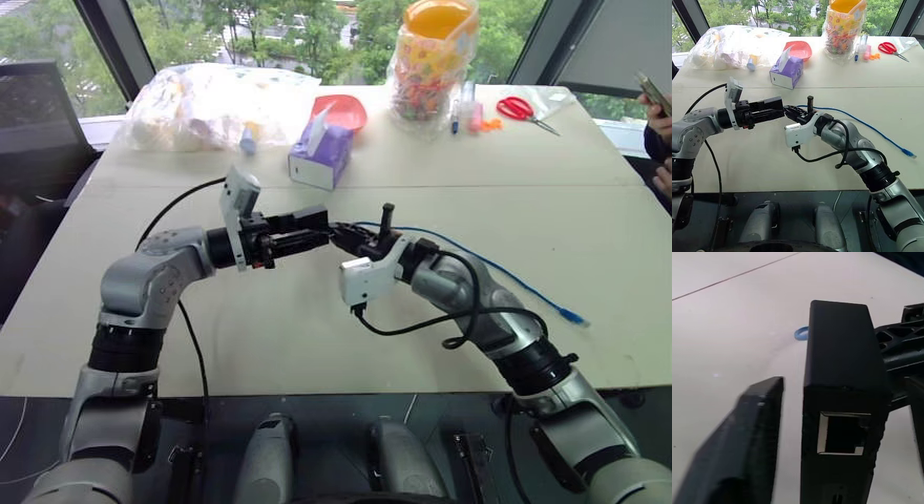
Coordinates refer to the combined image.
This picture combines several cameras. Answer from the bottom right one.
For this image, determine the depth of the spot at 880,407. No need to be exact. 3in
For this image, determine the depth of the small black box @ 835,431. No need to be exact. 3in
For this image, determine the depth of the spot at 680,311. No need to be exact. 12in
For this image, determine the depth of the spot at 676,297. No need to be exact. 13in
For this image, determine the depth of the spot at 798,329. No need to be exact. 13in
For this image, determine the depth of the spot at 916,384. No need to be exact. 4in
